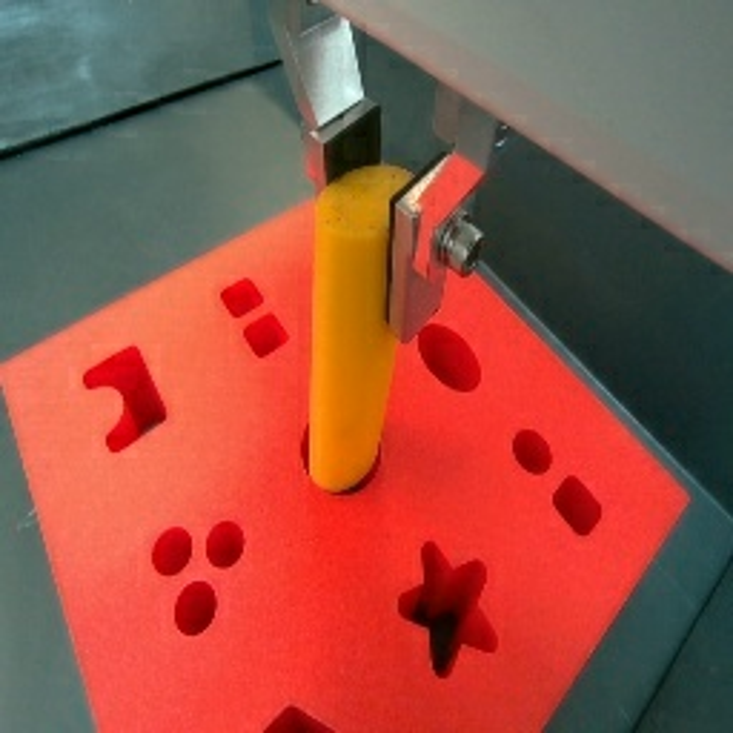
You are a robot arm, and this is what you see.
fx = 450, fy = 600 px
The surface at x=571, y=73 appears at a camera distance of 6 cm.
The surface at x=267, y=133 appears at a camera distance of 41 cm.
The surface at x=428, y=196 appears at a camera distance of 11 cm.
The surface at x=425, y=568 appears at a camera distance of 19 cm.
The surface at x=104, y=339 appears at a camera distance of 22 cm.
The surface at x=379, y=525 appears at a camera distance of 18 cm.
